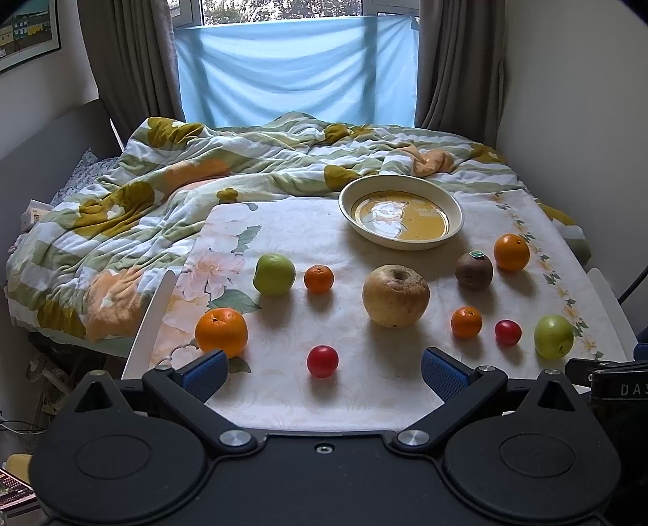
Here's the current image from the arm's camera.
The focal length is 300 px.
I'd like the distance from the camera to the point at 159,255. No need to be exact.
71 cm

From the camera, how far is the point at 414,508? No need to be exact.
4 cm

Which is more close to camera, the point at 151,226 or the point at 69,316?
the point at 69,316

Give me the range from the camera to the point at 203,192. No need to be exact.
82 cm

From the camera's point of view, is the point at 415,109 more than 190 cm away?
no

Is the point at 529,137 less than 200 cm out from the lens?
yes

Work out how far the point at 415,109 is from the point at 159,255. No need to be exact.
142 cm

